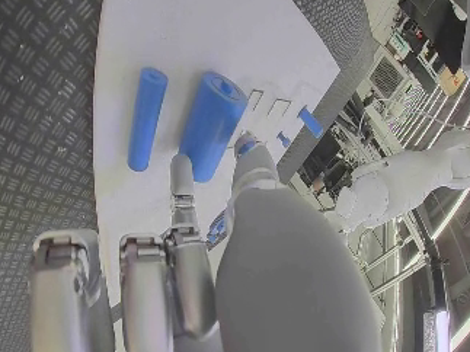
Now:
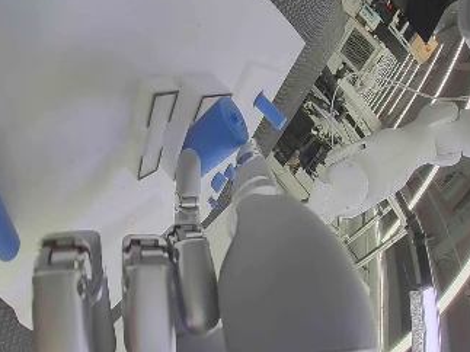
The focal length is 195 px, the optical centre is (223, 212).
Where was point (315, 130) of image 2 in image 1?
[340, 153]
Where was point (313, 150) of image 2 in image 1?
[338, 174]
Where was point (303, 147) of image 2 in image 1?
[328, 170]
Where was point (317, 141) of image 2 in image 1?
[343, 165]
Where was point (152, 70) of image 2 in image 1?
[247, 73]
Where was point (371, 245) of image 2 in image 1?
[389, 273]
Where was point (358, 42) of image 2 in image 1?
[387, 70]
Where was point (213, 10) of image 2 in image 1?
[286, 41]
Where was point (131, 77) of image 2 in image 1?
[236, 74]
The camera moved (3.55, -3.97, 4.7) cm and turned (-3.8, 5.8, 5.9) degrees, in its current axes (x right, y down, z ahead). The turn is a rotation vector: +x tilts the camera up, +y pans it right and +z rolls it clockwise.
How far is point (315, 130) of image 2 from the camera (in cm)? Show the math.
Match in image 1: (340, 153)
Lens distortion: too large to triangulate
Depth ~ 155.3 cm
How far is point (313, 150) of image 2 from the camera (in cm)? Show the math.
Match in image 1: (338, 174)
Lens distortion: too large to triangulate
Depth ~ 169.2 cm
